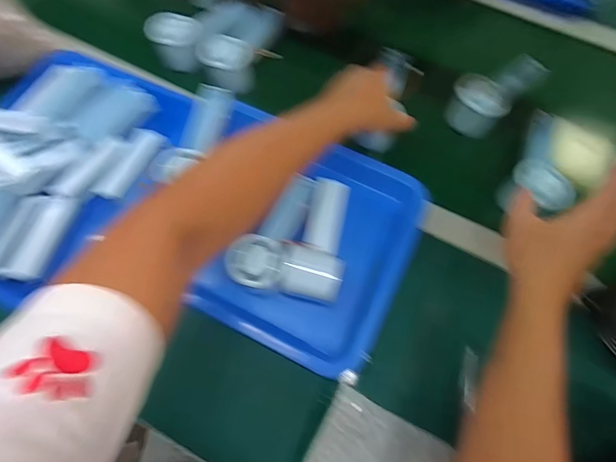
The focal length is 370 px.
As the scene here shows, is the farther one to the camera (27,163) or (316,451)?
(27,163)

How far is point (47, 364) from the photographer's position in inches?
6.93

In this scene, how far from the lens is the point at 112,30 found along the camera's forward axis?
64.9 centimetres

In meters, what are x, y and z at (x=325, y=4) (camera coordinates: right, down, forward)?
(0.028, -0.366, 0.589)

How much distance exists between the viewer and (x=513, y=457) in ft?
0.947

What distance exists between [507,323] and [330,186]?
9.43 inches

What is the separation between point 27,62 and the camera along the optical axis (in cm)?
49.9

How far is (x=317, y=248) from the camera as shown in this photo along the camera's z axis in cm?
41.9

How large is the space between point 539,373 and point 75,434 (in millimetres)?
324

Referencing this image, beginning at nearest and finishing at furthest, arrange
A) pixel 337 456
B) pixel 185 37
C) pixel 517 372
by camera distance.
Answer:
pixel 517 372 → pixel 337 456 → pixel 185 37

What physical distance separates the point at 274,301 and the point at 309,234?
0.096m

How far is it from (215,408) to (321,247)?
0.778 feet

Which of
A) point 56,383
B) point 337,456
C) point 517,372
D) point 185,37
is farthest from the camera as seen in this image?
point 185,37

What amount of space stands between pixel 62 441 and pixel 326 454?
298 mm

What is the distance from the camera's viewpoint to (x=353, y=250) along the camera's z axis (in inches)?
18.82

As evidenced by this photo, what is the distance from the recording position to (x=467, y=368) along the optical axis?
15.62 inches

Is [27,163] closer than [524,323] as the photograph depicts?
No

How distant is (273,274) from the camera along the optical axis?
1.283 ft

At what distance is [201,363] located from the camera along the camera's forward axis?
18.33 inches

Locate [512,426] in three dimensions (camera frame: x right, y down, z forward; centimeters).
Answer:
(16.6, 15.9, 29.7)

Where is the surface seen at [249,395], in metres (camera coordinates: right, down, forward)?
(-0.072, 0.202, 0.449)

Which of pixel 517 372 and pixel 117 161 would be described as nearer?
pixel 517 372

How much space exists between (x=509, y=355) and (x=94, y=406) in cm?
31.3
